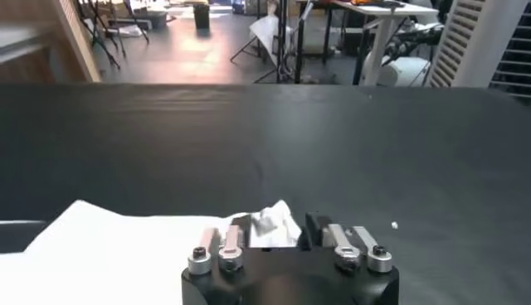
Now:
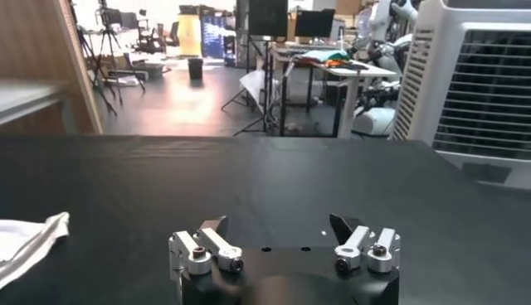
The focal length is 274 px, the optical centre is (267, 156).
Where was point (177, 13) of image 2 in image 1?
out of view
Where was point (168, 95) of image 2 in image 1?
[173, 46]
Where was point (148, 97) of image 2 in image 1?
[152, 48]
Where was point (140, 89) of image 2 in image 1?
[144, 39]
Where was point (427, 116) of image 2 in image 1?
[484, 59]
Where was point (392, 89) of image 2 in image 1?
[432, 30]
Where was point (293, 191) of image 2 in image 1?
[338, 157]
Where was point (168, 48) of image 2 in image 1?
out of view
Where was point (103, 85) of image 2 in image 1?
[104, 36]
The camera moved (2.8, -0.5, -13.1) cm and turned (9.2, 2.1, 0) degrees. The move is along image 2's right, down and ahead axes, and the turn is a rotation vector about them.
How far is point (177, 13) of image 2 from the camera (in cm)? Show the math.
In image 1: out of view, so can't triangulate
Estimated depth ≈ 580.7 cm
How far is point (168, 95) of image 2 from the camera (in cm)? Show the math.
In image 1: (173, 46)
Lens distortion: small
Corrected for the turn = (173, 46) rotated by (-9.2, -2.1, 0) degrees = (167, 93)
Shift in y = 93 − 95 = -2 px, too small to triangulate
Estimated depth ≈ 397.5 cm
